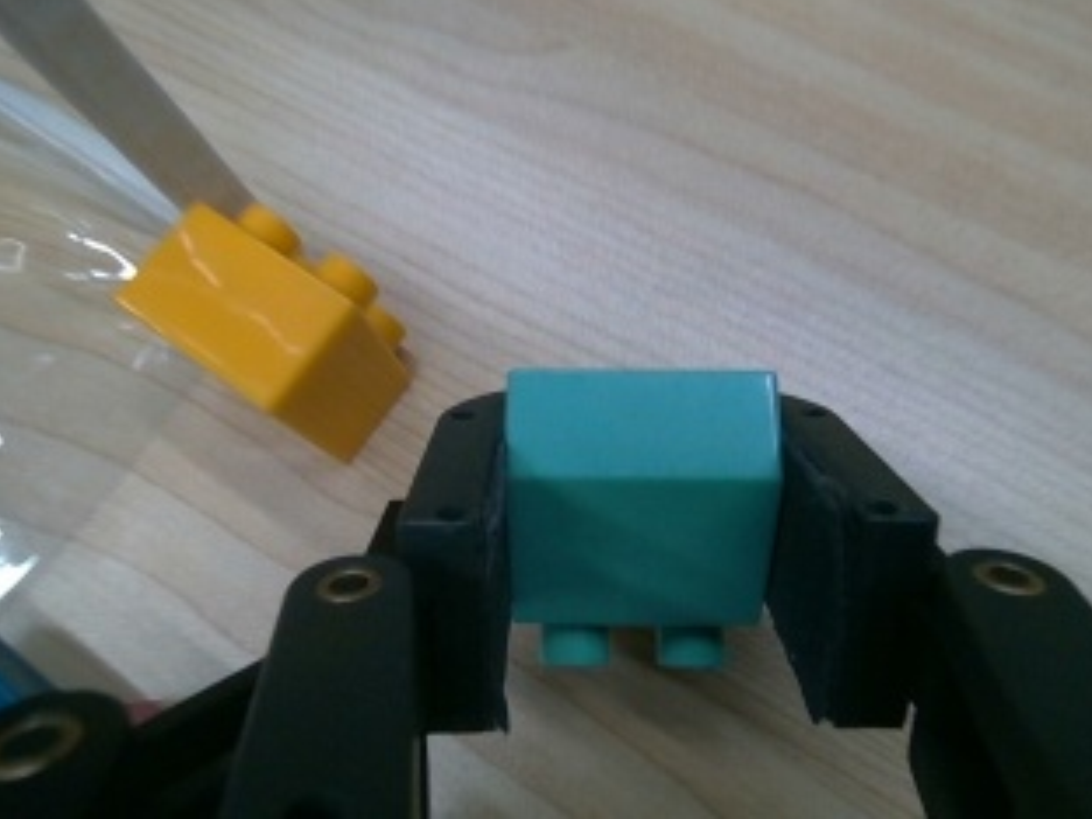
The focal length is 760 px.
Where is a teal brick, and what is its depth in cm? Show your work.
Position in the image: (638, 502)
Edges: (644, 372), (644, 624)
Size in the image = 624 - 372 = 252 px
True size ≈ 2.8 cm
Depth = focal length * true size / size in the image = 760 * 2.8 / 252 = 8.4 cm
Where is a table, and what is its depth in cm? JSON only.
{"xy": [960, 190], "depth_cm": 13.8}
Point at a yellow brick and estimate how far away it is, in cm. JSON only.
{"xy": [267, 323], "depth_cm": 10.5}
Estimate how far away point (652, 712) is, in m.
0.115
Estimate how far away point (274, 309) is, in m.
0.105
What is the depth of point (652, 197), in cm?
14.2
